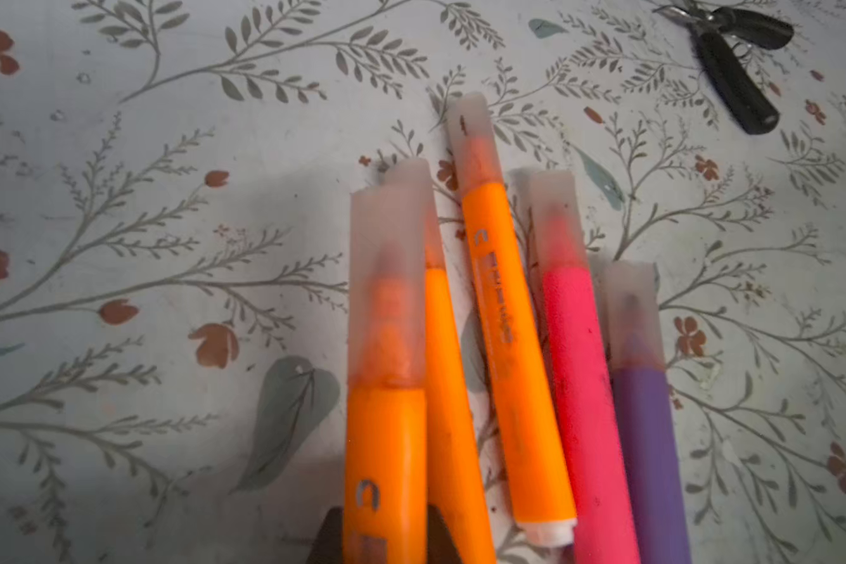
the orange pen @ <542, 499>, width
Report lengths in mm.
15 millimetres.
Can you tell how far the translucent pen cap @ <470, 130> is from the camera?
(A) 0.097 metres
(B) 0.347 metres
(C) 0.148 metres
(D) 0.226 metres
(C) 0.148 metres
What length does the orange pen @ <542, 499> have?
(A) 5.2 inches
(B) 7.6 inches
(A) 5.2 inches
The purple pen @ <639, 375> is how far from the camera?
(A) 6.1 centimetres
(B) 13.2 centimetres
(B) 13.2 centimetres
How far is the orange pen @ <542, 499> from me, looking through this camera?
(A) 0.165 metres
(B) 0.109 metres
(B) 0.109 metres
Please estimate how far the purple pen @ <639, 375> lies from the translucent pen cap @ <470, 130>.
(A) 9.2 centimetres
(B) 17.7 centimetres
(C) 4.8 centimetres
(A) 9.2 centimetres
